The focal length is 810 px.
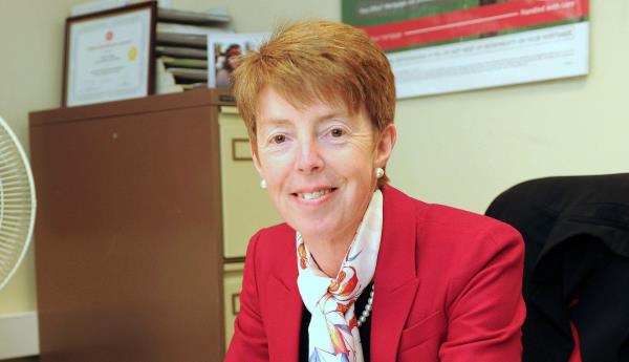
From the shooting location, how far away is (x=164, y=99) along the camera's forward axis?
2180mm

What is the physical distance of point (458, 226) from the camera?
125 centimetres

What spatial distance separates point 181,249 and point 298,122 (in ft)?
3.42

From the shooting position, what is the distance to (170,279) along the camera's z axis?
2176mm

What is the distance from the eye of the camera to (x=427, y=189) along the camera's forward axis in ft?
7.24

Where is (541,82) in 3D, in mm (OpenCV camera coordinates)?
(537, -233, 1922)

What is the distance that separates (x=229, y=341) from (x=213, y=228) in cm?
29

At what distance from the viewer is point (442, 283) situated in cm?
120

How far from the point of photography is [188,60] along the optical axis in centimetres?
248

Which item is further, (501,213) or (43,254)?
(43,254)

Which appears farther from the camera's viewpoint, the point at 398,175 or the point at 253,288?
the point at 398,175

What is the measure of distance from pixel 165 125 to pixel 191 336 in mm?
562

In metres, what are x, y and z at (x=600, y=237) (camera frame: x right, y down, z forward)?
(0.42, 0.08, 1.19)

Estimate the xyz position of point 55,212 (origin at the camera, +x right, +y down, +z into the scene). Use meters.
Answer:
(-0.81, 0.10, 2.54)

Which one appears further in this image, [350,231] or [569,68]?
[569,68]

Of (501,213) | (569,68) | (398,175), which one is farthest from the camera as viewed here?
(398,175)

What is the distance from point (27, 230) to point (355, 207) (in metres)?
1.19

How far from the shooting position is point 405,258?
1.25 metres

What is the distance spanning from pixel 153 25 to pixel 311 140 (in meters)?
1.47

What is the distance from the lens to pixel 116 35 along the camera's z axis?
262cm

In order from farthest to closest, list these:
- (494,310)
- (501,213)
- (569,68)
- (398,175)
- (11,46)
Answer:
(11,46), (398,175), (569,68), (501,213), (494,310)

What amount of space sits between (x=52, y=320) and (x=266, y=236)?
4.56ft

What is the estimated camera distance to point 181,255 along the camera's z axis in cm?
215
